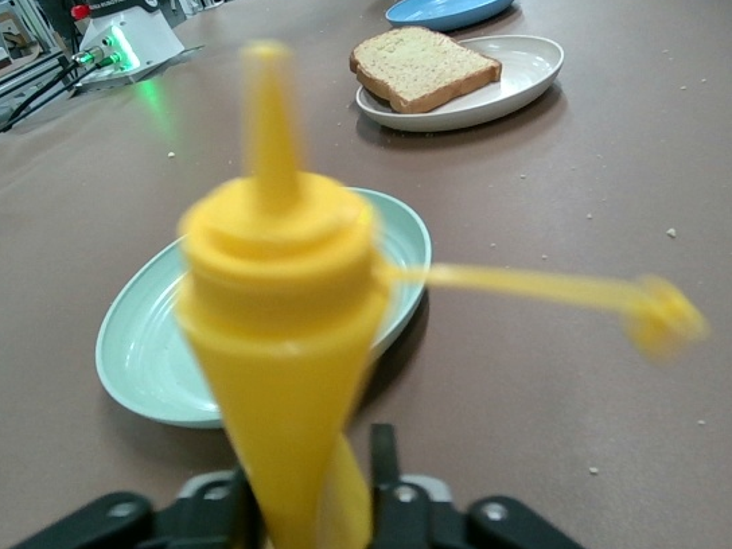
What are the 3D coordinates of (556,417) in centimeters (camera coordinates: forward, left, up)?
(21.7, -7.9, -5.9)

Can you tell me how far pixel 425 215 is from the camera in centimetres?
36.3

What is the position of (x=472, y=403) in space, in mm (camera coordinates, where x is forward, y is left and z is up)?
(232, -47, -57)

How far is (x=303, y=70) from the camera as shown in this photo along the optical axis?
0.735 metres

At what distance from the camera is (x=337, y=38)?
841 mm

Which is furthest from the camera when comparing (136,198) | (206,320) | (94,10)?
(94,10)

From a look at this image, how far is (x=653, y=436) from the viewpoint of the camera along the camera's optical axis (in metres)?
0.200

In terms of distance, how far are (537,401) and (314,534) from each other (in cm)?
13.5

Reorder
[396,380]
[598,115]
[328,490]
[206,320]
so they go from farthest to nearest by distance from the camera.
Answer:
[598,115] > [396,380] > [328,490] > [206,320]

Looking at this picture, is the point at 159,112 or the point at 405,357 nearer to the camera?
the point at 405,357

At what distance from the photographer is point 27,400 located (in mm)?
312

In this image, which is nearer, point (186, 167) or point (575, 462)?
point (575, 462)

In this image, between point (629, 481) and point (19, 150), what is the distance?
0.902m

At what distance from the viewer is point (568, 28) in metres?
0.595

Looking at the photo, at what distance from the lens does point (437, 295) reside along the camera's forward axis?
0.963ft

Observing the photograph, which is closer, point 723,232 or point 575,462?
point 575,462

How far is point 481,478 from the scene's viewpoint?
0.204 metres

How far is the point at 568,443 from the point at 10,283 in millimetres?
454

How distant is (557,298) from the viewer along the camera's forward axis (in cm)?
26.5

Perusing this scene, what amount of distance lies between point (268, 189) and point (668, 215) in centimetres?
28.6

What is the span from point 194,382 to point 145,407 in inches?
1.19

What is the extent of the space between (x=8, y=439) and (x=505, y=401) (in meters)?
0.269

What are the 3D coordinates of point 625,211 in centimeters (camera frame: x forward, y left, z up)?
(31.2, -15.5, 3.8)
